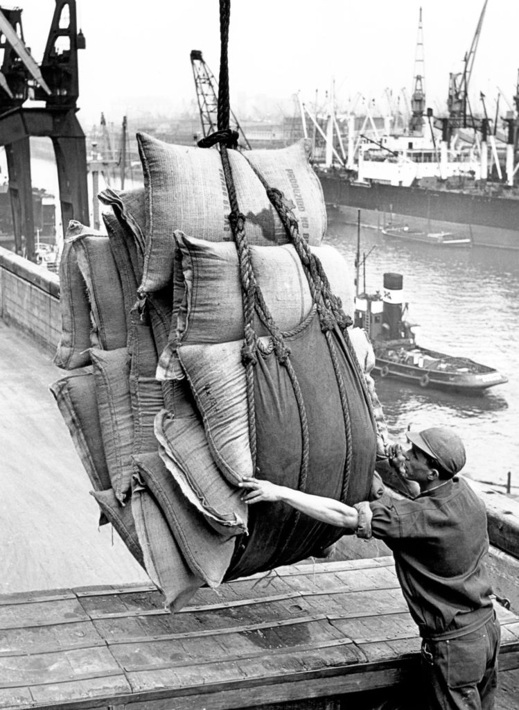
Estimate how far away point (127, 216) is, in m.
3.865
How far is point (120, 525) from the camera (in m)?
3.879
